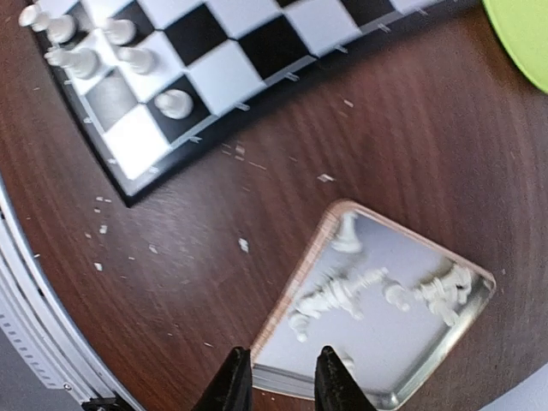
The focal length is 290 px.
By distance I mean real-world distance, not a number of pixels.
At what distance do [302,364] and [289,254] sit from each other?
0.104 m

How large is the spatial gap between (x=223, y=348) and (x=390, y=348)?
0.462ft

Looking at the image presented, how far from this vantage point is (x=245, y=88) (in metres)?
0.149

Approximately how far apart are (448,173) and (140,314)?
255mm

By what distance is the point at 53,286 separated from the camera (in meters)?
0.194

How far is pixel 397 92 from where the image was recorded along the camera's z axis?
167 millimetres

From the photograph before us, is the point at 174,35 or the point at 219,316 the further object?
the point at 219,316

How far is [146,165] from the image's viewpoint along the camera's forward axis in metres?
0.157

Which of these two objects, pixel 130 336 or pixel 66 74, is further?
pixel 130 336

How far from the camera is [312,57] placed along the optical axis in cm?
14.6

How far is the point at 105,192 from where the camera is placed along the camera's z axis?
176 mm

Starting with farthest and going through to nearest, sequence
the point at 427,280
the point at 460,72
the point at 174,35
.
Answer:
the point at 427,280 > the point at 460,72 > the point at 174,35

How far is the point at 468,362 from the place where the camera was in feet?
0.771

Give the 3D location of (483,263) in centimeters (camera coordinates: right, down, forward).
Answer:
(17.6, 5.1, 20.3)

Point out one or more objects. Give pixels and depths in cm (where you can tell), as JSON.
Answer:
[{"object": "clear square tray", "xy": [385, 343]}, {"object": "board", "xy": [215, 64], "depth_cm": 14.5}]

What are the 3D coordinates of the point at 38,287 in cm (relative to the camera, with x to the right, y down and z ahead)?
(-22.1, 7.7, 19.6)

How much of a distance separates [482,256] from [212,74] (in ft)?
0.801

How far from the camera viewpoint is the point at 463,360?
0.765ft
